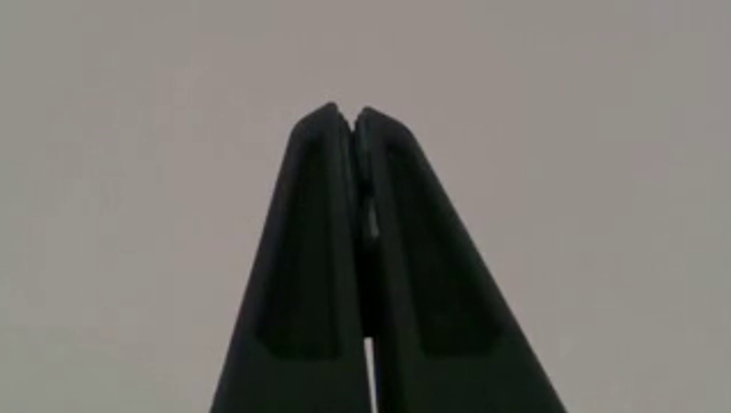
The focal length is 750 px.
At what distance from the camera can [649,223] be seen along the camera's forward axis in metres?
0.396

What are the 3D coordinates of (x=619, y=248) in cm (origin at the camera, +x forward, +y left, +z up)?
(38.4, -12.4, -2.0)

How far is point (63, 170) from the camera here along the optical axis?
0.395 meters

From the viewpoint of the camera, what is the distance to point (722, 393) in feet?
1.110

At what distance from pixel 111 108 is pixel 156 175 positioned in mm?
64

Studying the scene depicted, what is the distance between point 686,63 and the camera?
0.487 metres

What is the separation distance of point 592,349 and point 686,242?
0.087m

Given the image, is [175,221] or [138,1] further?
[138,1]

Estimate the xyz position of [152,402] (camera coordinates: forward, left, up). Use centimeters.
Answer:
(31.3, 9.0, -8.2)

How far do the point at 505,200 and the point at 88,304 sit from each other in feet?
0.706

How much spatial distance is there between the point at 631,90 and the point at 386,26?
0.159 metres

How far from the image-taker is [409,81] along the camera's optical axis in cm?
45.9

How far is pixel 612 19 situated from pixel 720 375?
264 mm

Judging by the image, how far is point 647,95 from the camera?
0.463m

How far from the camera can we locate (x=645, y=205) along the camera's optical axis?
0.404 m

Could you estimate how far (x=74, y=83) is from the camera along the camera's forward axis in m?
0.443

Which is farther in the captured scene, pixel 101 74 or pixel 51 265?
pixel 101 74

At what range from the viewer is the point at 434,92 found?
45.2 cm

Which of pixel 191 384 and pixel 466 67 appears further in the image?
pixel 466 67

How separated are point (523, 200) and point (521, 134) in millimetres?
51

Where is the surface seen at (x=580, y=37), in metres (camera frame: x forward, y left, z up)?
(0.498, -0.140, 0.111)
